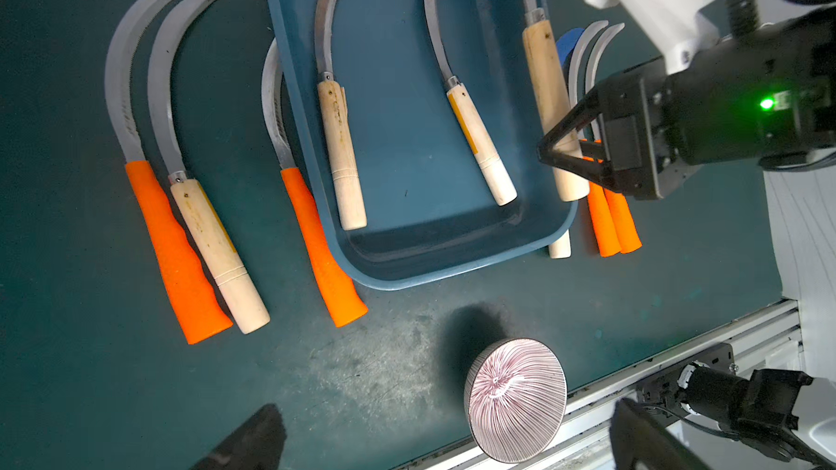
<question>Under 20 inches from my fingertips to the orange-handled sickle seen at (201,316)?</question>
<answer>yes</answer>
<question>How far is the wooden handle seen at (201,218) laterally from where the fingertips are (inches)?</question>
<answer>7.5 inches to the left</answer>
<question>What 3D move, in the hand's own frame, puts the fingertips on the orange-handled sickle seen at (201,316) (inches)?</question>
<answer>7.4 inches to the left; 2.7 inches down; 5.6 inches forward</answer>
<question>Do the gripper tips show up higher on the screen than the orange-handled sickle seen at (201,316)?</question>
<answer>no</answer>
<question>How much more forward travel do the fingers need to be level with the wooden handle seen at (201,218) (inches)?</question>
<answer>~6.9 inches</answer>
